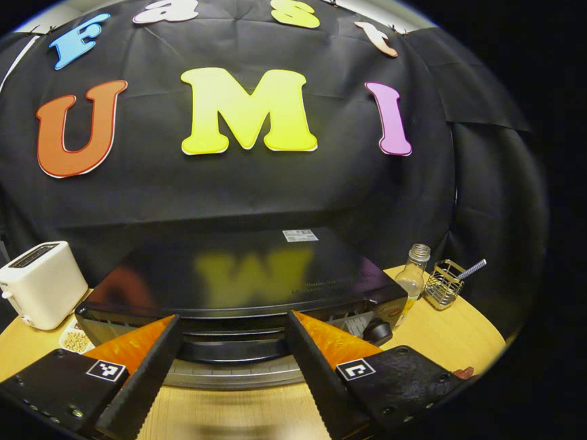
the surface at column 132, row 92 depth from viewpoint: 12.8 inches
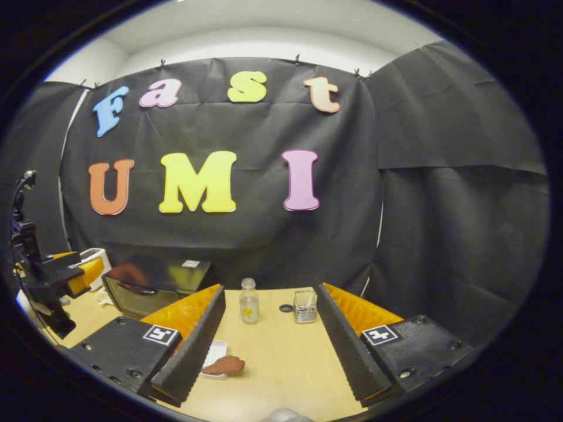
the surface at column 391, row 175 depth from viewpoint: 30.6 inches
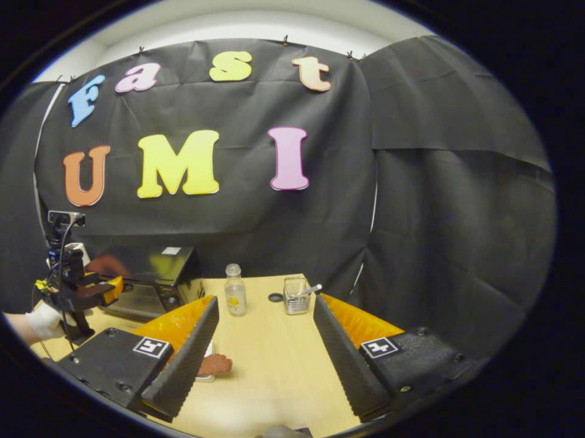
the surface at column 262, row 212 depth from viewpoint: 29.8 inches
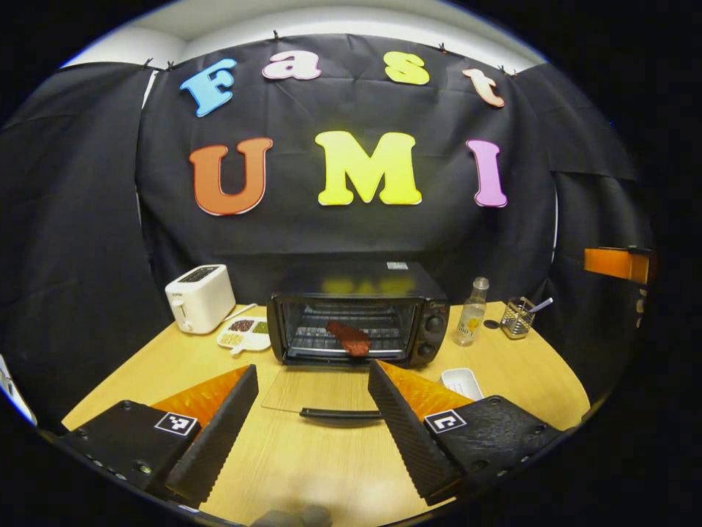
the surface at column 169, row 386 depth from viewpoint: 11.6 inches
